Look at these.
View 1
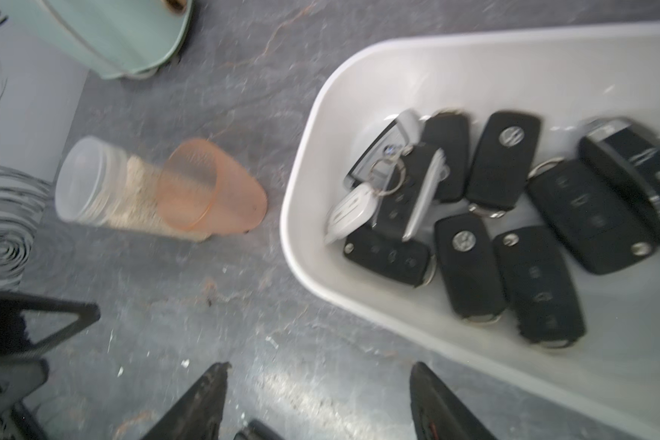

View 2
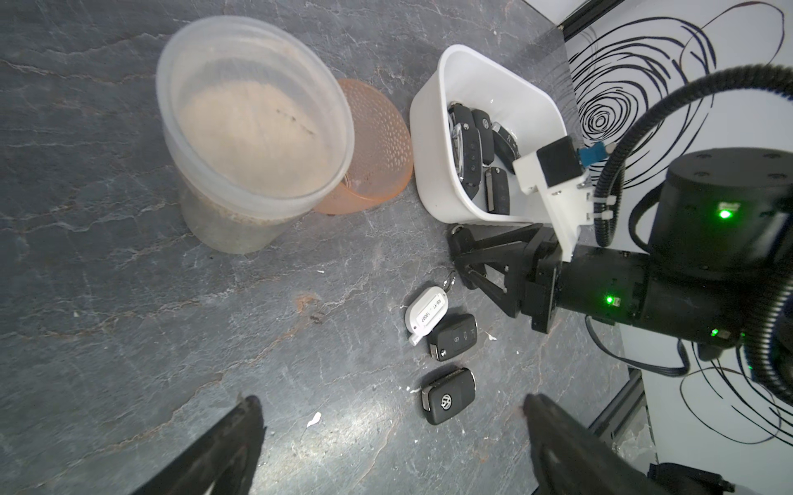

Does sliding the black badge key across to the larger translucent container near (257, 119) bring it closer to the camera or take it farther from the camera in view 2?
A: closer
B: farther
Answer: A
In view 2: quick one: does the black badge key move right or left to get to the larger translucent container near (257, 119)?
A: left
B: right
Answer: A
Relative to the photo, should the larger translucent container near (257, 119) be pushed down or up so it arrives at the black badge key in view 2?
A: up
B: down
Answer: B
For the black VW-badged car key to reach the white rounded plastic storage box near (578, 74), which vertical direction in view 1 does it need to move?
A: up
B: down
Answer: A
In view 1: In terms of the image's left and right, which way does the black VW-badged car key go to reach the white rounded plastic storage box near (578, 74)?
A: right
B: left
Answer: A
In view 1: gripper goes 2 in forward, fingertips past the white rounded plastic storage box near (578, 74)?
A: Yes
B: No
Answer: B
